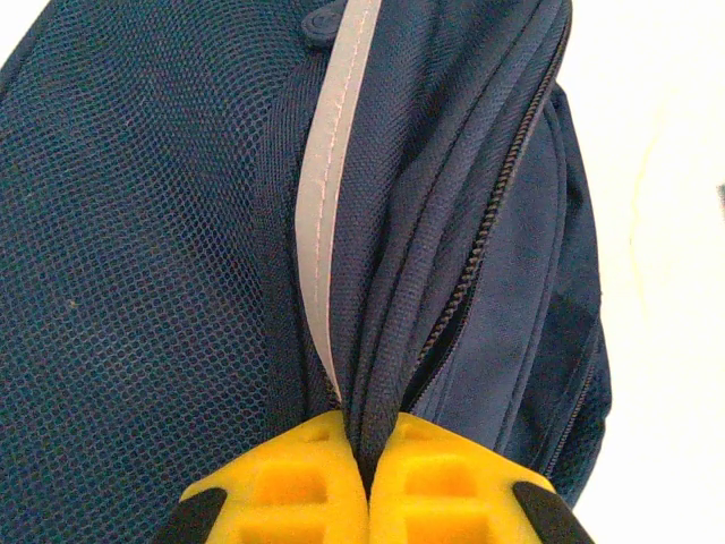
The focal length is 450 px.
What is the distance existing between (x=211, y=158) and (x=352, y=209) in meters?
0.06

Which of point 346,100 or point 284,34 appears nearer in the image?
point 346,100

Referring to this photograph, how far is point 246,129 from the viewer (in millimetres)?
120

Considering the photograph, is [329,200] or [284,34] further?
[284,34]

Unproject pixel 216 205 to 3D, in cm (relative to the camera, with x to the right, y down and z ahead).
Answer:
(-4.0, -1.7, 12.2)

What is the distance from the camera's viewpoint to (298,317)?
0.337ft

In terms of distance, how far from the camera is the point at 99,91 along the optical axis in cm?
14.0

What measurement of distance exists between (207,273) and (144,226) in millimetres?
25

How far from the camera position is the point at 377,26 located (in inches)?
3.52

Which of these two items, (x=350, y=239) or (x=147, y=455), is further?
(x=147, y=455)

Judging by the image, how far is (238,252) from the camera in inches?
4.64

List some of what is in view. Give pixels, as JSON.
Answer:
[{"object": "zipper", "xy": [489, 220]}]

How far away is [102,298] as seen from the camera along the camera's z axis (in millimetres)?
120

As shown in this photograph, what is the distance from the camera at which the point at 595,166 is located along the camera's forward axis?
0.31m

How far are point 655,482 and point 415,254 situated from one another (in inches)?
11.90

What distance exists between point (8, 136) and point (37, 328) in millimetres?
60

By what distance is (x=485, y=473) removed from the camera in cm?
6.7

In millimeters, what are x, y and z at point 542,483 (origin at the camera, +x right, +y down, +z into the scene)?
(26, 31, 64)
